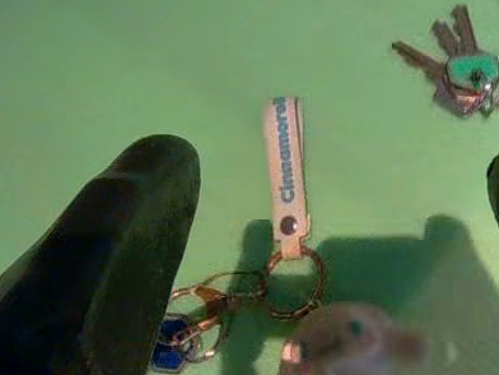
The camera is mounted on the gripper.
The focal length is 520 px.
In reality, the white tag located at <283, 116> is 1.5 centimetres wide.
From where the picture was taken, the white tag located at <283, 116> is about 23.8 centimetres away.
